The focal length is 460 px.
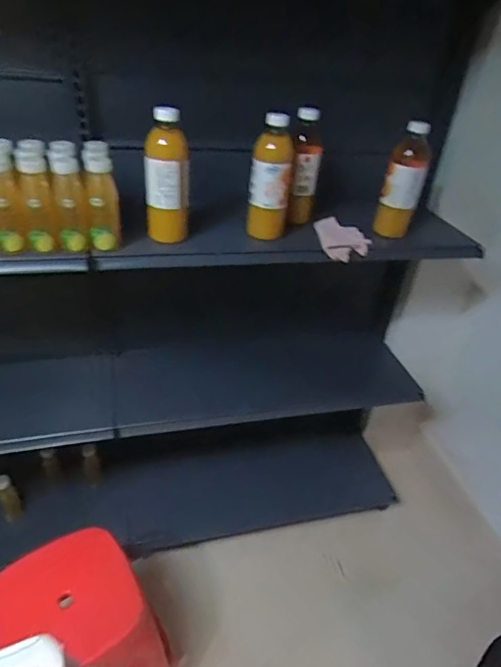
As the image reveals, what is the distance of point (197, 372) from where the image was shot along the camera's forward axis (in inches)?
52.35

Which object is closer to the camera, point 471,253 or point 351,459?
point 471,253

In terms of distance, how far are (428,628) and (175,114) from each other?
5.728 ft

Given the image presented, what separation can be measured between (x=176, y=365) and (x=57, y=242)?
55.9 cm

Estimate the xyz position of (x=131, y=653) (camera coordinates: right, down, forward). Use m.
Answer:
(-0.243, 0.655, 0.936)

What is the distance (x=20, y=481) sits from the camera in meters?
1.416

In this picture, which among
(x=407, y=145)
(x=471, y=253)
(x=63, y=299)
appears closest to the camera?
(x=407, y=145)

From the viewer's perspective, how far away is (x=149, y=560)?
1493 mm

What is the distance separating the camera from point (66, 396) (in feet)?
4.117

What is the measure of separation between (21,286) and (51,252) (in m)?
0.417

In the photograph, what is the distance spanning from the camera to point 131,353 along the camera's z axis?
4.322 ft

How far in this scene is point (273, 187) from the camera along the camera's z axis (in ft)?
3.078

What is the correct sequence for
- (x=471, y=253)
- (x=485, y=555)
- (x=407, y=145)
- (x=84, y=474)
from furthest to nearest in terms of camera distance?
(x=485, y=555) > (x=84, y=474) > (x=471, y=253) > (x=407, y=145)

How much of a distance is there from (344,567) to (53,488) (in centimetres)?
103.7

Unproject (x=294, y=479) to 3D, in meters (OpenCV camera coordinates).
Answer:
(0.164, 0.538, 1.688)

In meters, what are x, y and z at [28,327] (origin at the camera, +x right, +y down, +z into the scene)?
(-0.605, -0.018, 1.247)

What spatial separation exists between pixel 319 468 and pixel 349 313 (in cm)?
64.9

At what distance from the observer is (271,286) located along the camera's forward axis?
1.243 meters

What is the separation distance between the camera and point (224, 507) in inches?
63.69

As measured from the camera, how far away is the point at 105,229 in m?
0.868

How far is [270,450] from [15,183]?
122.3cm

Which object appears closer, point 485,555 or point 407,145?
point 407,145
